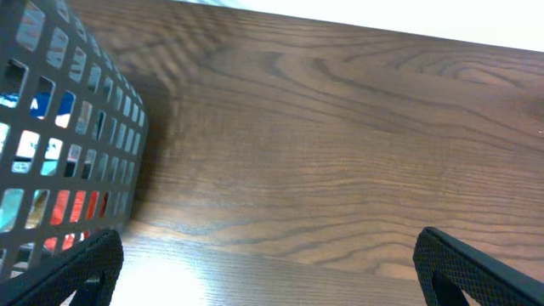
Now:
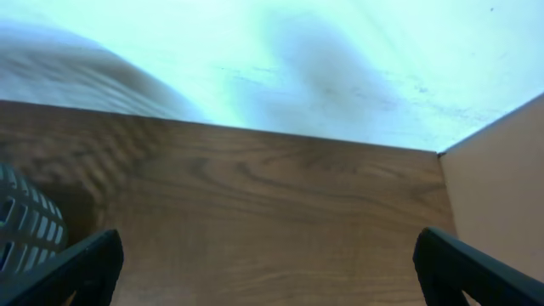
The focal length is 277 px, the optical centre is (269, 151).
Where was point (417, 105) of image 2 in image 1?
out of view
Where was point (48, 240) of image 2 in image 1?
[133, 120]
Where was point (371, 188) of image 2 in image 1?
[473, 97]
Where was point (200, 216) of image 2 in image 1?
[273, 114]
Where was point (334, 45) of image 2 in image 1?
out of view
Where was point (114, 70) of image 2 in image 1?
out of view
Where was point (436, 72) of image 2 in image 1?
out of view
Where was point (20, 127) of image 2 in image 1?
[96, 16]
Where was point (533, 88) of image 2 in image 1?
out of view
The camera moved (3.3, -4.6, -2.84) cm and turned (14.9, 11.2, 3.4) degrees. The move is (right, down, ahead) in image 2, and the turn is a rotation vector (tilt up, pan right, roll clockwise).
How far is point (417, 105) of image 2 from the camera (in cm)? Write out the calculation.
Match in image 1: out of view, so can't triangulate
Depth ≈ 41.6 cm
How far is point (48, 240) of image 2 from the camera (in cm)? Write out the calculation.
Match in image 1: (133, 120)
Lens distortion: small
With the camera's turn undone = (133, 120) rotated by (-14.9, -11.2, -3.4) degrees = (56, 204)
Parallax in y = 204 − 240 = -36 px
Pixels from centre = 204 − 151 = 53 px
Depth = (focal length × move down − pixels from centre × move ahead) ÷ parallax = (277 × (-4.6) − 53 × (-2.84)) ÷ (-36) = (-1274.2 − (-150.52)) ÷ (-36) = -1123.68 ÷ (-36) = 31.2 cm
